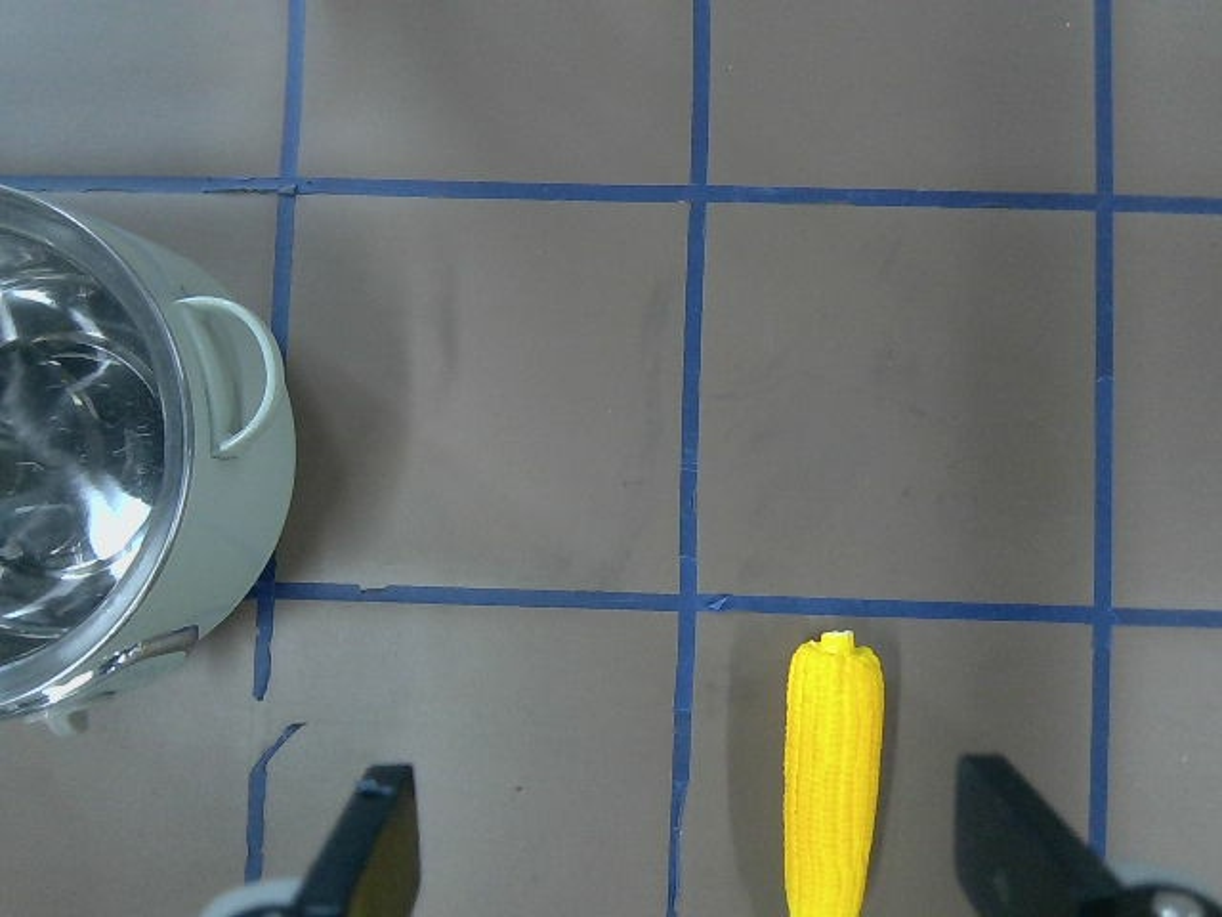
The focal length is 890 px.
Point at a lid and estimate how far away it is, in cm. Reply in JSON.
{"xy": [90, 390], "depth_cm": 47.0}
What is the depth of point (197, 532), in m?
0.39
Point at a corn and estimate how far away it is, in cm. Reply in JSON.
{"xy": [833, 717], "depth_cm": 45.9}
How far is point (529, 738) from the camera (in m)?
0.51
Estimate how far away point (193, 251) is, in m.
0.52
